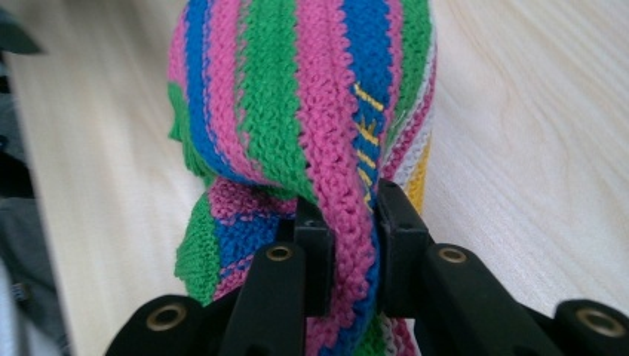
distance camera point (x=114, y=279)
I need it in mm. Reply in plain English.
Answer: In camera coordinates, point (x=114, y=279) has a depth of 167mm.
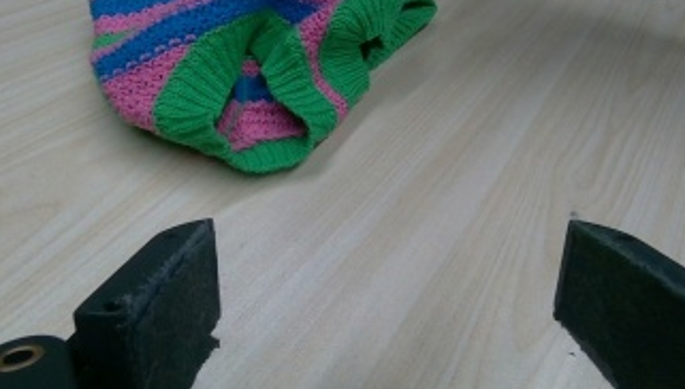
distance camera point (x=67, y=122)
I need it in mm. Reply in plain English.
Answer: In camera coordinates, point (x=67, y=122) has a depth of 204mm.
